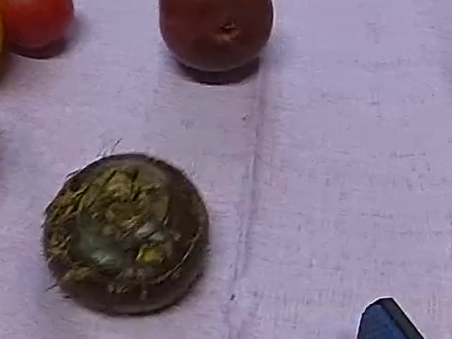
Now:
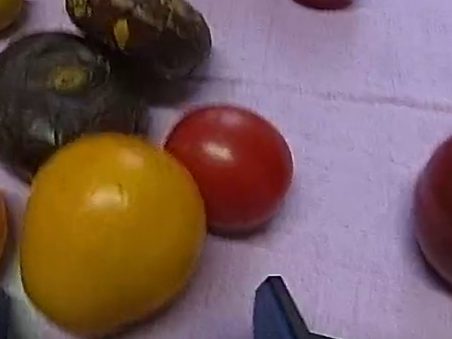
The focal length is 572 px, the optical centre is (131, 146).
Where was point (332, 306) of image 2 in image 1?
[104, 89]
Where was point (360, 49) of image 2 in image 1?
out of view
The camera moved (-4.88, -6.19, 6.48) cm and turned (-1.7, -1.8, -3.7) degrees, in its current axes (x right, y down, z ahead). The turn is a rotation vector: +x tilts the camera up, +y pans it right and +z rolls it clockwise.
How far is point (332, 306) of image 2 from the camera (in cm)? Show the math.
In image 1: (104, 89)
Lens distortion: too large to triangulate
Estimated depth ≈ 12.4 cm
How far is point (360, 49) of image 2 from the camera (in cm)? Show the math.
In image 1: out of view, so can't triangulate
Estimated depth ≈ 17.1 cm
